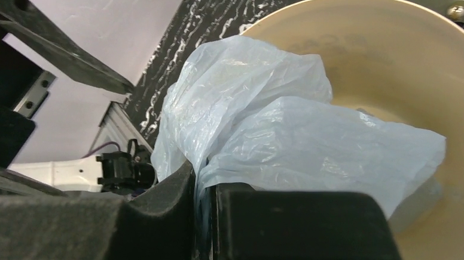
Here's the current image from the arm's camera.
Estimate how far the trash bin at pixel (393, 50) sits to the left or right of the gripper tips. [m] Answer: 0.161 meters to the right
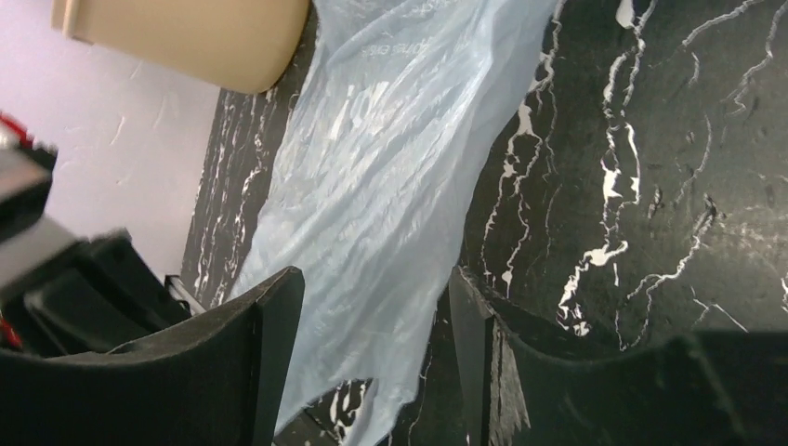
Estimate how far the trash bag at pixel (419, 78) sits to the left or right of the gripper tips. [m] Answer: 0.030 meters to the right
